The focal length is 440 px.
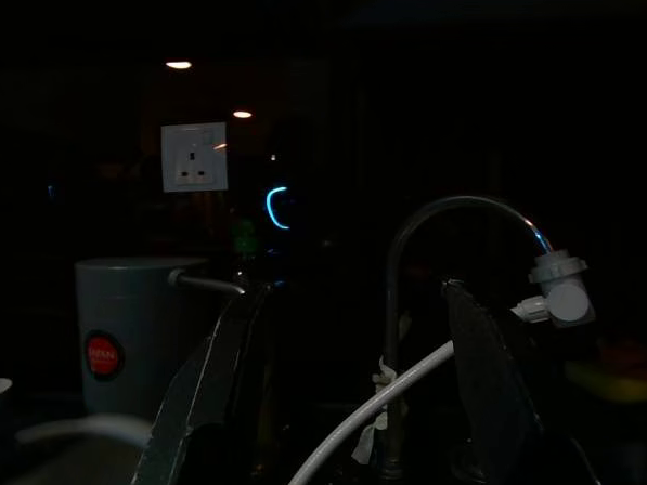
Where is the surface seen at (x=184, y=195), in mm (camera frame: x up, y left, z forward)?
(59, 170, 536)

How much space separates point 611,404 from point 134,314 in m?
0.46

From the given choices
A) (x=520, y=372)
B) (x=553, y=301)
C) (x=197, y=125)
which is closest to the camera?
(x=520, y=372)

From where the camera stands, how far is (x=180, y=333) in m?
0.42

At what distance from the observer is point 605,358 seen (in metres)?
0.44

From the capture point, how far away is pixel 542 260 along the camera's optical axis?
361mm

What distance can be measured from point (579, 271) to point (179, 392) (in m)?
0.35

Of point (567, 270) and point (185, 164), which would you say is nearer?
point (567, 270)

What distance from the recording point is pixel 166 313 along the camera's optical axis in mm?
407

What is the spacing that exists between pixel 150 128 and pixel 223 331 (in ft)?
1.70

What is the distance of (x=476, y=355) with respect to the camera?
89 millimetres

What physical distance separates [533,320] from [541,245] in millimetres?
64

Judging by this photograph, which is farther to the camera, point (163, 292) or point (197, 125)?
point (197, 125)

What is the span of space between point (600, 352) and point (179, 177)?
1.667 feet

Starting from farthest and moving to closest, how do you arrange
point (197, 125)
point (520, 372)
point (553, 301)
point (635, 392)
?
point (197, 125) > point (635, 392) > point (553, 301) > point (520, 372)

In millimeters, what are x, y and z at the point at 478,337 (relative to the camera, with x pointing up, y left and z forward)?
(-19, -31, 88)

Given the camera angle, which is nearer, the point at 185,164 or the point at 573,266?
the point at 573,266

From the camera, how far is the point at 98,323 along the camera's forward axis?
40.1 centimetres

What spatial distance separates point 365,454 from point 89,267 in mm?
327

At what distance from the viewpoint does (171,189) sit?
21.16 inches

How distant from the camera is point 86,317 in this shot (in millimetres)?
408

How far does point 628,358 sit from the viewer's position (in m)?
0.42

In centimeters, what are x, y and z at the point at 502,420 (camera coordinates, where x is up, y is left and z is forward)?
(-3.1, -3.1, 7.5)
